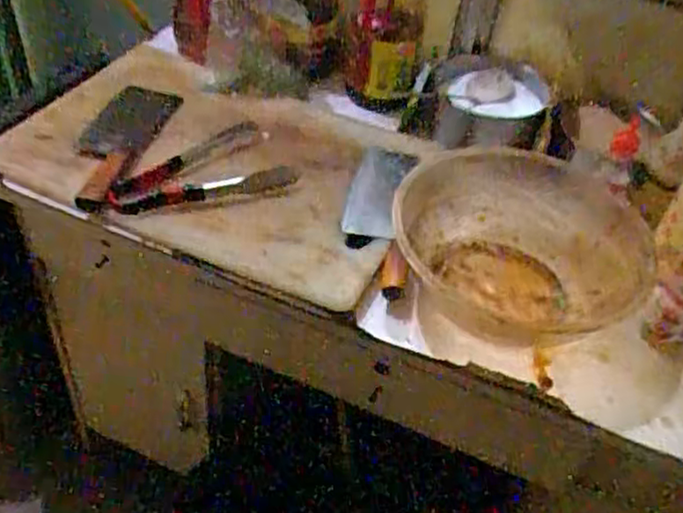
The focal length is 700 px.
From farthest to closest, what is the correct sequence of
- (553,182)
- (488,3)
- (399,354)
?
(488,3) → (553,182) → (399,354)

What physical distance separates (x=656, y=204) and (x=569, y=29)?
0.969 ft

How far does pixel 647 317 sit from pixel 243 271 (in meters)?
0.47

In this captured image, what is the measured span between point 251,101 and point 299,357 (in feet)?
1.36

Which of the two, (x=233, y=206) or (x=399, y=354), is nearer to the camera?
(x=399, y=354)

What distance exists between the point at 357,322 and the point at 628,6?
1.870ft

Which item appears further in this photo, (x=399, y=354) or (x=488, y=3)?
(x=488, y=3)

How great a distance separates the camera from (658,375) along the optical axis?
0.79 m

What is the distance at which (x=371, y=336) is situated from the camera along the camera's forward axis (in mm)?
813

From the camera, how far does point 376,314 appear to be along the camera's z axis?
0.81 metres

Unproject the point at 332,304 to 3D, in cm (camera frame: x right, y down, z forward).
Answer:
(-1.1, 5.6, 81.5)

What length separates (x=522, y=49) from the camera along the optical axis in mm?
1055

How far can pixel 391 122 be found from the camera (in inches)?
42.43

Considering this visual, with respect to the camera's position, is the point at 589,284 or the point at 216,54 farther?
the point at 216,54

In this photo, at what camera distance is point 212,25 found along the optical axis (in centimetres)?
111.2

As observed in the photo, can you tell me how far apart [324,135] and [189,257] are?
0.31 meters

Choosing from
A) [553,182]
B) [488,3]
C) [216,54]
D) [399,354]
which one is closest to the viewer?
[399,354]

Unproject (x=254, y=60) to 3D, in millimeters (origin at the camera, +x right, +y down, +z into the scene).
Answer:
(-157, -354, 1265)

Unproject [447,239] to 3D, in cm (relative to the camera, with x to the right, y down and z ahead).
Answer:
(13.5, -2.2, 89.2)

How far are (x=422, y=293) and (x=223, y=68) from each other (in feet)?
2.12

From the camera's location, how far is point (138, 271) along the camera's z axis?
0.91m

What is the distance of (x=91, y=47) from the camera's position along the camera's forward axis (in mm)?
1050

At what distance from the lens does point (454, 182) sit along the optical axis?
2.907 feet
